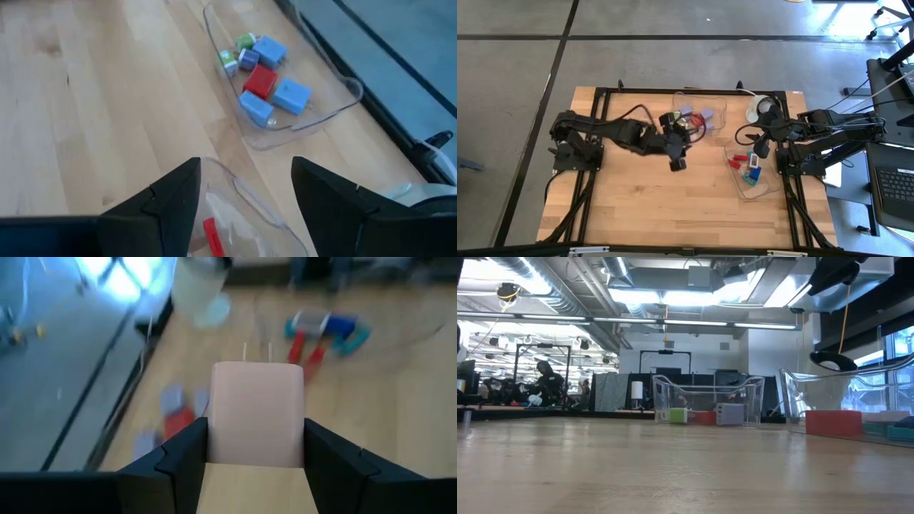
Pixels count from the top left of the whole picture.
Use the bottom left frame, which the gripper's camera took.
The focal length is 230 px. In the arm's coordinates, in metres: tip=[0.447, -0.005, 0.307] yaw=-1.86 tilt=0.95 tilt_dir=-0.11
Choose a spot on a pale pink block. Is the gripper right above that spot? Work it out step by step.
Pale pink block: pixel (254, 411)
Where the gripper would land: (251, 427)
Error right in the picture ≈ 0.004 m
Error up in the picture ≈ 0.002 m
Picture right, in the arm's axes = (cos(yaw), sin(yaw)) = (cos(-1.86), sin(-1.86)) = (-0.285, -0.958)
Picture up, in the arm's axes = (-sin(yaw), cos(yaw)) = (0.958, -0.285)
Move = error right × picture right + error up × picture up = 0.004 × (-0.285, -0.958) + 0.002 × (0.958, -0.285) = (0.001, -0.004) m
New position = tip + move = (0.447, -0.005) + (0.001, -0.004) = (0.448, -0.009) m
Length of the move = √(0.001² + (-0.004)²) = 0.004 m
Lined up (within 0.02 m)? 0.004 < 0.02, so yes
